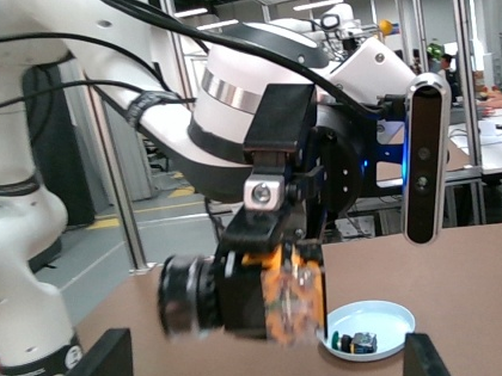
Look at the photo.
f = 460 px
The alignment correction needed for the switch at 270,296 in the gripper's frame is 0.01 m left and 0.02 m down.
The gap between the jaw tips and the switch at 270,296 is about 0.10 m.
